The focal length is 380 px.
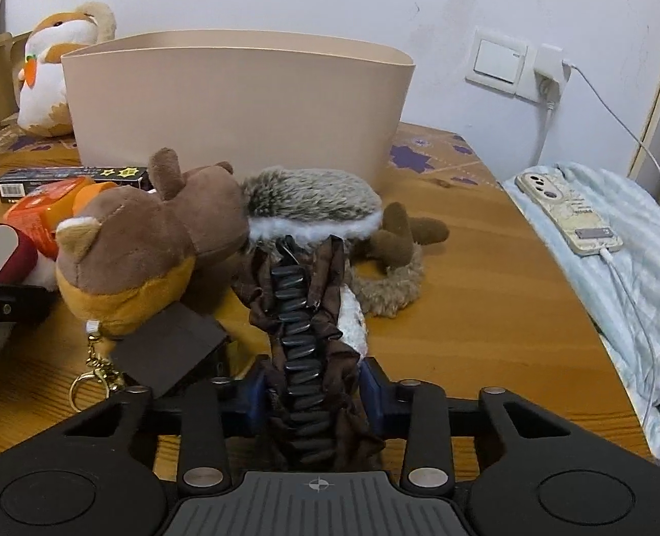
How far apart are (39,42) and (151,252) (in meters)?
0.424

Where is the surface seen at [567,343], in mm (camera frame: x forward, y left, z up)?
(214, -158, -49)

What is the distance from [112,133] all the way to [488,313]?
0.310 m

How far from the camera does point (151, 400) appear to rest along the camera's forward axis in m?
0.085

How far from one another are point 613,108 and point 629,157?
115 mm

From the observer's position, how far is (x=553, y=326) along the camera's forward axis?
22.6 cm

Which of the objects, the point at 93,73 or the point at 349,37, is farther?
the point at 349,37

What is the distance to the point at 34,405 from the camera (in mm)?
131

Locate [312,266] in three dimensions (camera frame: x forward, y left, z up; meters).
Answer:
(0.148, 0.007, 0.000)

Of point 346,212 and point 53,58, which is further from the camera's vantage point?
point 53,58

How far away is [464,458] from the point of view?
0.146 metres

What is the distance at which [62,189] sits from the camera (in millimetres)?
193

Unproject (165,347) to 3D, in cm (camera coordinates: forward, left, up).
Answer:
(13.5, 6.3, -3.0)

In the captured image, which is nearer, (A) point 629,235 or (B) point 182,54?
(B) point 182,54

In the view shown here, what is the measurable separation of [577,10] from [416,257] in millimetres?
552

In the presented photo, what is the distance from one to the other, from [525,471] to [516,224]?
323mm

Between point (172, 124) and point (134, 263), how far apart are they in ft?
0.549

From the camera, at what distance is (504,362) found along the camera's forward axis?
197 millimetres

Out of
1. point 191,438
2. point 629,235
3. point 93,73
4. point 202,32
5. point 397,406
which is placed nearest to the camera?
point 191,438

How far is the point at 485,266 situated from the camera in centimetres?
26.9

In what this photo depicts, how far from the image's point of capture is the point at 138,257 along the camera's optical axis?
129 millimetres

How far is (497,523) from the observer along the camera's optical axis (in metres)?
0.043

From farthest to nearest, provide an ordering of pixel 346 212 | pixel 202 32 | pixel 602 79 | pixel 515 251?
pixel 602 79 > pixel 202 32 > pixel 515 251 > pixel 346 212
